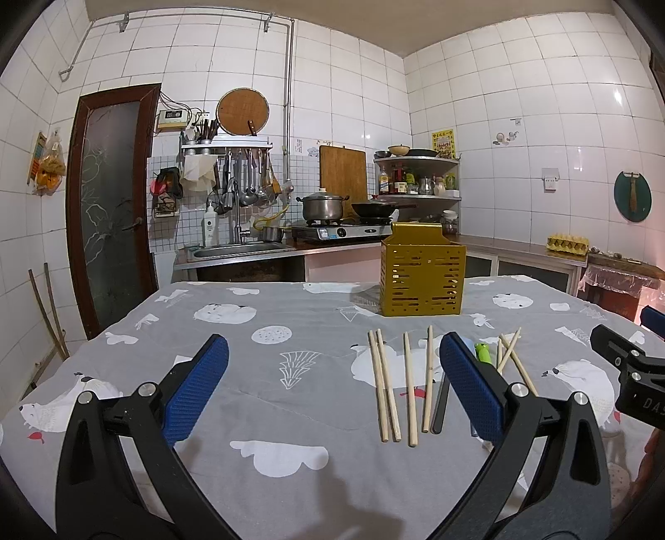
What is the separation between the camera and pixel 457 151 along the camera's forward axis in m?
1.909

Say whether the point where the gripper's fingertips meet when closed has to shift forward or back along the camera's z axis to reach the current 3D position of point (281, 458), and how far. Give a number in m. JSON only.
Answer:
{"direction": "forward", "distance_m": 0.028}

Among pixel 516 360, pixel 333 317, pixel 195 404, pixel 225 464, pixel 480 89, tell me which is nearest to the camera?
pixel 195 404

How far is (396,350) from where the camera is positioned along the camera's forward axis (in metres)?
0.332

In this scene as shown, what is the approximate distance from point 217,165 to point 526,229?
86.61 inches

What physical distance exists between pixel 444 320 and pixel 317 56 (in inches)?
88.32

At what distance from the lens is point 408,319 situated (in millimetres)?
425

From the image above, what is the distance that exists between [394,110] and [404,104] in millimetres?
202

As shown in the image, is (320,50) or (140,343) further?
(320,50)

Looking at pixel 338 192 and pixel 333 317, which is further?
pixel 338 192

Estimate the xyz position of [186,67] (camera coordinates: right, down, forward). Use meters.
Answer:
(-1.001, -1.348, 1.148)

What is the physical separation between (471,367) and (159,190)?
165.0cm

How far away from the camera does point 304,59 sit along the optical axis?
1.581m

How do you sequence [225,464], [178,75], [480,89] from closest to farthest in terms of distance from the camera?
[225,464] < [178,75] < [480,89]

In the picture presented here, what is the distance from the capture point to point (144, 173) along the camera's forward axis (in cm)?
119.5

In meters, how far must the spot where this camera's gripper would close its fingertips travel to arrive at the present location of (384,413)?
0.139

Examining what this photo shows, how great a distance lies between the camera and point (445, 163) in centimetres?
193.2

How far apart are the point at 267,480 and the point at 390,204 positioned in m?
1.664

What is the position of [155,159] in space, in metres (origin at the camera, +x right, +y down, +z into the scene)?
(-1.094, -0.652, 1.213)

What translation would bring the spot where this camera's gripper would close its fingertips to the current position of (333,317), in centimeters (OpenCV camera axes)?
(0.2, 5.7, 31.3)

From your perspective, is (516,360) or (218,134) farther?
(218,134)

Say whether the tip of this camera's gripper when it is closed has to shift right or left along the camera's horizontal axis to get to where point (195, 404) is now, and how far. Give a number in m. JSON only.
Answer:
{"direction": "left", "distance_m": 0.048}

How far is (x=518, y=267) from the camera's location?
1166 mm

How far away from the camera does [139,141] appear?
1119 mm

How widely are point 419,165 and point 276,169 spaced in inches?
48.04

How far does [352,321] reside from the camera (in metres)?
0.428

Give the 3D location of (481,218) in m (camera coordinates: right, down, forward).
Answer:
(1.228, -0.382, 1.837)
